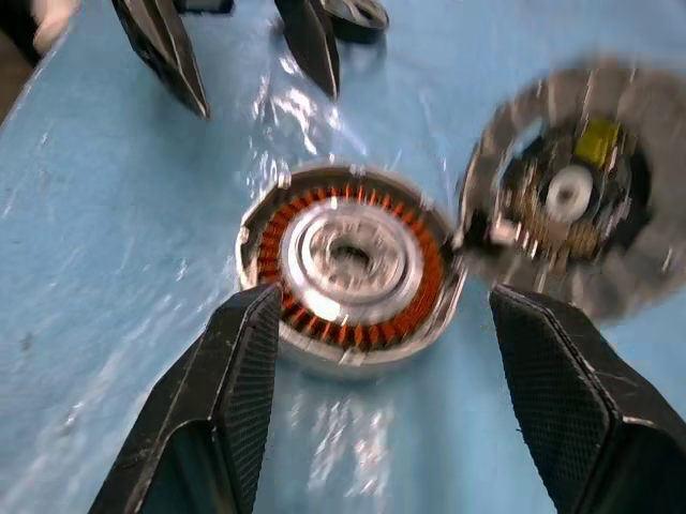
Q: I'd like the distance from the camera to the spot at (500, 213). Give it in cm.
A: 16.2 centimetres.
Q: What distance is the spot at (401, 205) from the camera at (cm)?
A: 19.3 centimetres.
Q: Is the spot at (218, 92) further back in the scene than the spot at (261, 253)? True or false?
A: True.
